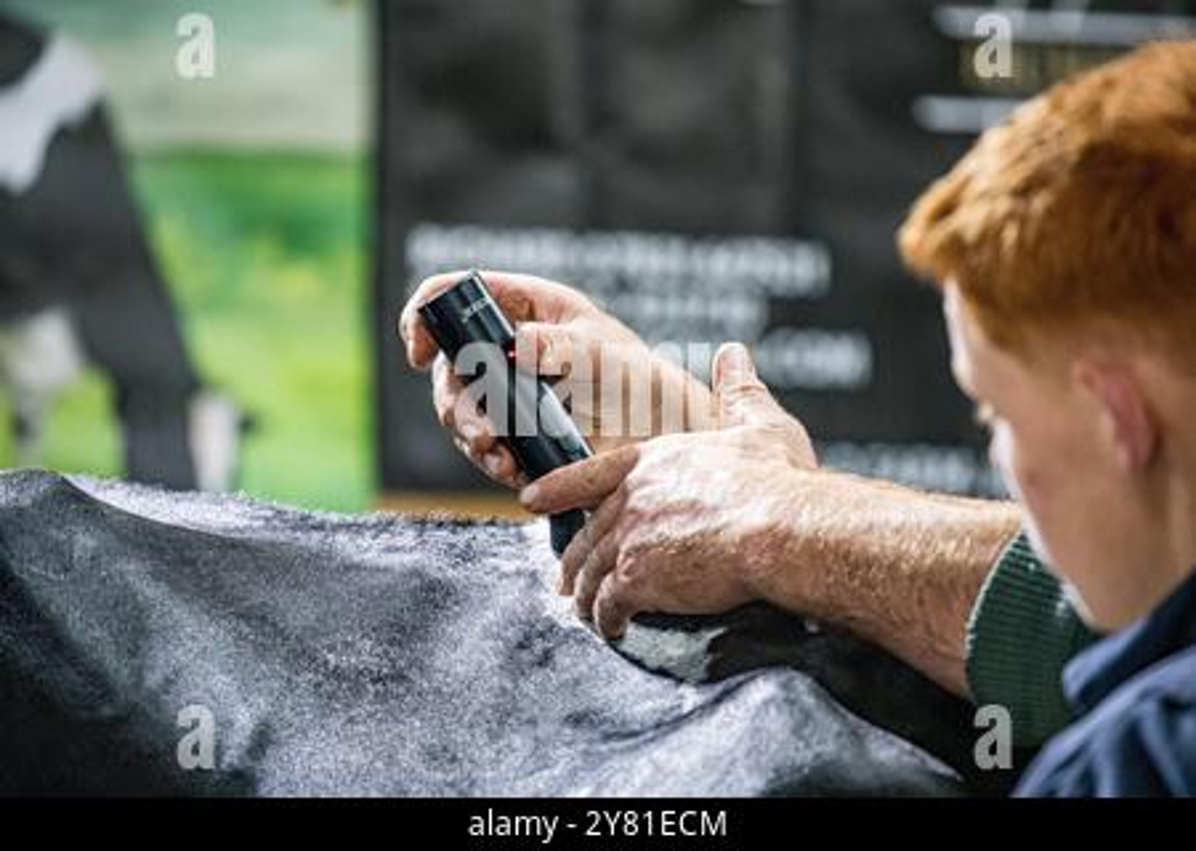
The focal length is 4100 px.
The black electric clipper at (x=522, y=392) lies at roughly 2.03 metres from the camera.
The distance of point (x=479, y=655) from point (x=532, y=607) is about 0.06 metres.
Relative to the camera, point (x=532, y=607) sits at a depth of 2.05 metres.
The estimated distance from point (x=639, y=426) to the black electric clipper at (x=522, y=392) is 0.15 metres.
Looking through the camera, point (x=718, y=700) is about 1.95 metres away.
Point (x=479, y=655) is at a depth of 2.00 metres.
